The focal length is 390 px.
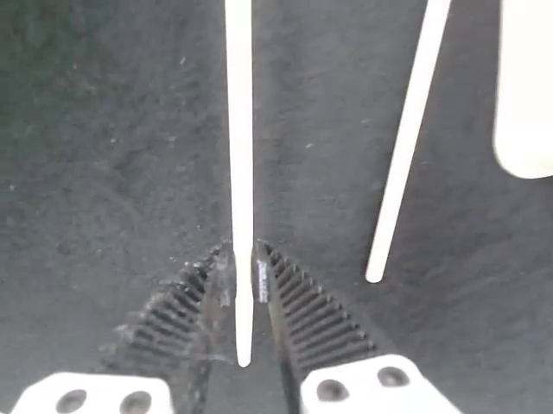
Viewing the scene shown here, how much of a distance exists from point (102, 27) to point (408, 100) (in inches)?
4.19

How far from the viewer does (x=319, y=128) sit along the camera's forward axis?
143 mm

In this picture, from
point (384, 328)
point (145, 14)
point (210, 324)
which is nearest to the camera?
point (210, 324)

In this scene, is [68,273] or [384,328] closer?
[68,273]

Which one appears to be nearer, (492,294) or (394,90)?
(394,90)

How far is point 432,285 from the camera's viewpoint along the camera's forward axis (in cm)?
17.1

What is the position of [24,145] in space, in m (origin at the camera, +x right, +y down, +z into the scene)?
(-0.080, -0.018, 0.128)

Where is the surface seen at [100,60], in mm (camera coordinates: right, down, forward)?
(-54, -45, 125)

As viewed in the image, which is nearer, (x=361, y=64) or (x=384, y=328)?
(x=361, y=64)

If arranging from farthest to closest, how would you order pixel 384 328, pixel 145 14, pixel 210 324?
pixel 384 328 > pixel 145 14 > pixel 210 324

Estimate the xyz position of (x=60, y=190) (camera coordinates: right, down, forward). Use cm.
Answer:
(-7.1, -0.4, 13.4)

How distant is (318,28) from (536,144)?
0.100m

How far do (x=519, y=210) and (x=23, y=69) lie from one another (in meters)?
0.192

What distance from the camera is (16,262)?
5.45 inches

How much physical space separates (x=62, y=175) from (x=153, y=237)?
3.7cm

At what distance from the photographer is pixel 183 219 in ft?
0.471

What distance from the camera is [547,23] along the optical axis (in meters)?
0.144

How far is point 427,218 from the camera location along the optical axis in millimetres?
161

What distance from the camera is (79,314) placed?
0.147 meters

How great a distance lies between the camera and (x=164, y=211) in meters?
0.142

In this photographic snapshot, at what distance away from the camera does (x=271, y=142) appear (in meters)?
0.141

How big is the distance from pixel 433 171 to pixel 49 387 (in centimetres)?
14.1
